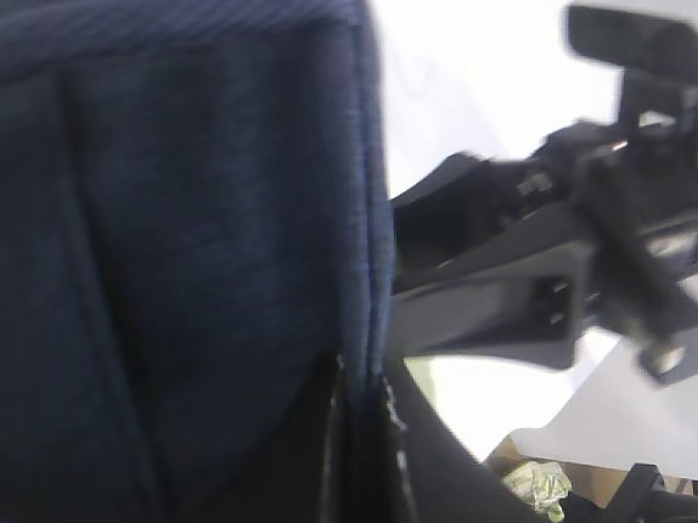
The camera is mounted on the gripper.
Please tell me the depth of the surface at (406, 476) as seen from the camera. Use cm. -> 7.7 cm
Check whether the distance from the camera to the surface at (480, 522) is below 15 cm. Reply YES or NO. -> YES
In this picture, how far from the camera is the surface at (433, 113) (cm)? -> 47.8 cm
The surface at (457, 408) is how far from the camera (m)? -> 0.487 m
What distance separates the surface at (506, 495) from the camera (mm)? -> 72 mm
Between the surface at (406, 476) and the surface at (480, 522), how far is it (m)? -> 0.012 m
